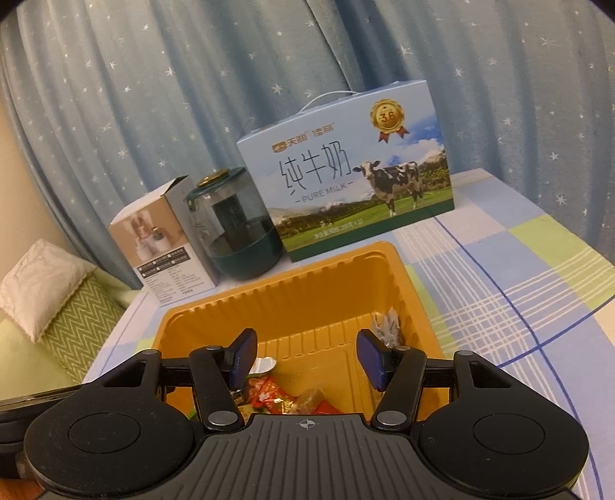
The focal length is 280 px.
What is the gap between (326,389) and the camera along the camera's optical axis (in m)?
0.245

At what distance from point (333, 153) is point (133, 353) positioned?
44.0 centimetres

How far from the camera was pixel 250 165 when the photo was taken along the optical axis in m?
0.371

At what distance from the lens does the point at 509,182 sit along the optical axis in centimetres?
49.8

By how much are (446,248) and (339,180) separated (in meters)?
0.170

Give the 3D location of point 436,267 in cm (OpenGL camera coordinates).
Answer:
(15.6, -0.2, -32.2)

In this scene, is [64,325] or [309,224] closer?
[309,224]

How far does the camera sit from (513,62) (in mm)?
349

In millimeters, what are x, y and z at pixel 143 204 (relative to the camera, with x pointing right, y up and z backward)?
(-261, 98, -402)

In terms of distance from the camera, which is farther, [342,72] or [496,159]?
[496,159]

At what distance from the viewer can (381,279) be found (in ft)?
0.877

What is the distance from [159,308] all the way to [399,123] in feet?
1.674

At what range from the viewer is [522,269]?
10.13 inches

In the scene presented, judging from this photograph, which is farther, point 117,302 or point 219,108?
point 117,302

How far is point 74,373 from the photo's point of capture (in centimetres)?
79.5

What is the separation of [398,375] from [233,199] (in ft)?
1.207

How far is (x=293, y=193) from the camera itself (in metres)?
0.393

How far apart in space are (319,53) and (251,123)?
26.7 cm

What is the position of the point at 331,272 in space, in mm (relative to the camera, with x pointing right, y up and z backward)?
(25, -6, -277)

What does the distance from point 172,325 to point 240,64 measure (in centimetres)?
59.8

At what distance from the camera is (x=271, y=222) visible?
439 millimetres

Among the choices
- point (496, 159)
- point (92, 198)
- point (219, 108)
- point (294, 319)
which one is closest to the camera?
point (294, 319)

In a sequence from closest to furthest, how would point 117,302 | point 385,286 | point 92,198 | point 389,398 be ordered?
point 389,398 < point 385,286 < point 92,198 < point 117,302
